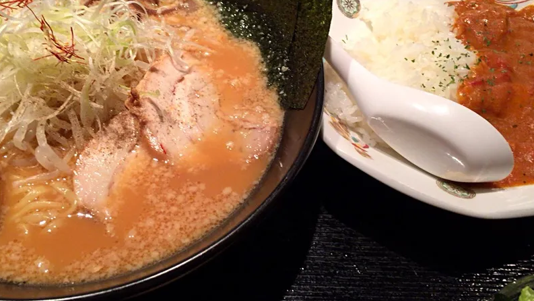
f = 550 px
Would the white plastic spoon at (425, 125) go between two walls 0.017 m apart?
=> nope
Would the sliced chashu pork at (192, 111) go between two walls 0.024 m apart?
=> nope
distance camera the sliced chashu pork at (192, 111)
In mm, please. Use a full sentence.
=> The sliced chashu pork at (192, 111) appears at a camera distance of 326 mm.
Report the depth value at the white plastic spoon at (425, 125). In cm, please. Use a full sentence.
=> Along the camera's viewing axis, the white plastic spoon at (425, 125) is 31.3 cm out.
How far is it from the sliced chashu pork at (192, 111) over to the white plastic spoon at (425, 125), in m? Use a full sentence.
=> The sliced chashu pork at (192, 111) and the white plastic spoon at (425, 125) are 0.134 m apart.
